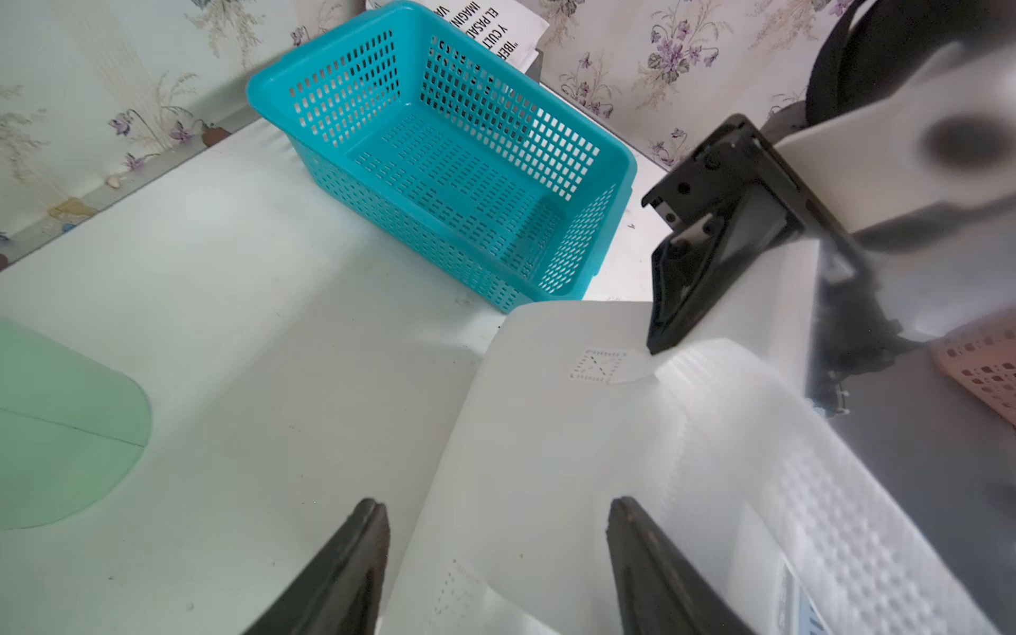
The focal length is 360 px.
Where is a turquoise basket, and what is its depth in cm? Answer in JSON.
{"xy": [428, 135], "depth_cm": 49.9}
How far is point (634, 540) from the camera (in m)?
0.079
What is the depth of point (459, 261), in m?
0.363
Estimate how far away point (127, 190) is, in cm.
36.7
